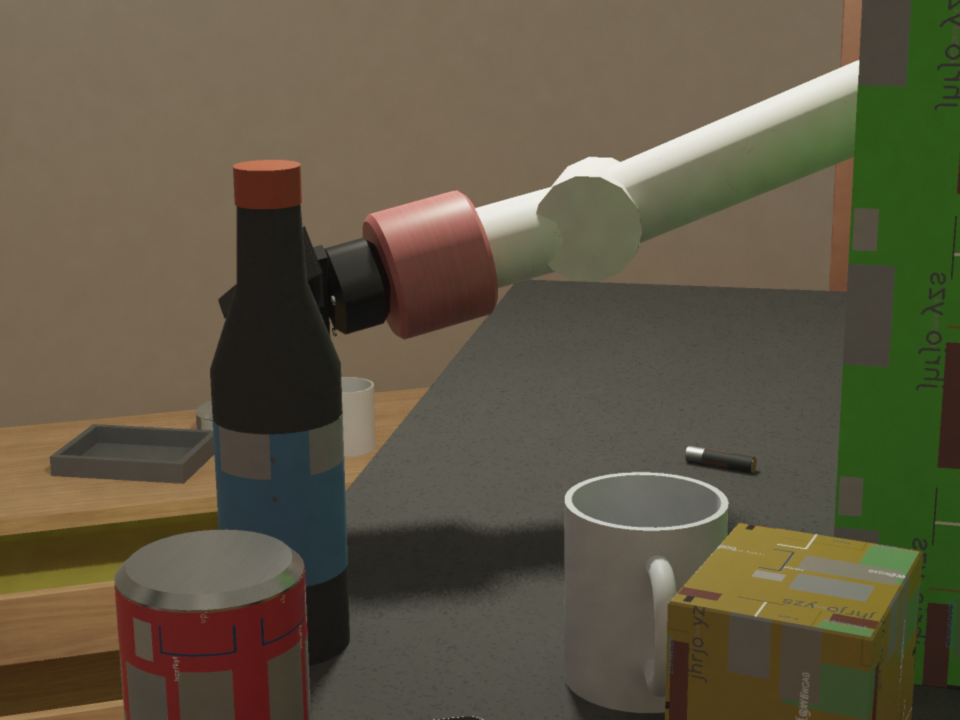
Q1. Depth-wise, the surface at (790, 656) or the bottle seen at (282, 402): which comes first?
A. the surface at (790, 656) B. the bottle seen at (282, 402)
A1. A. the surface at (790, 656)

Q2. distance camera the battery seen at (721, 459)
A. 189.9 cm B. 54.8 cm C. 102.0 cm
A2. C. 102.0 cm

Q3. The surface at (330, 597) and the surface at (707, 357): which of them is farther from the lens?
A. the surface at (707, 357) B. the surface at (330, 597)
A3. A. the surface at (707, 357)

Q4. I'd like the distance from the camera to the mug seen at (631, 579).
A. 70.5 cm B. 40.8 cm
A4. A. 70.5 cm

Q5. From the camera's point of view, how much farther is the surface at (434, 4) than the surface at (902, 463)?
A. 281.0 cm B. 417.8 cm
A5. A. 281.0 cm

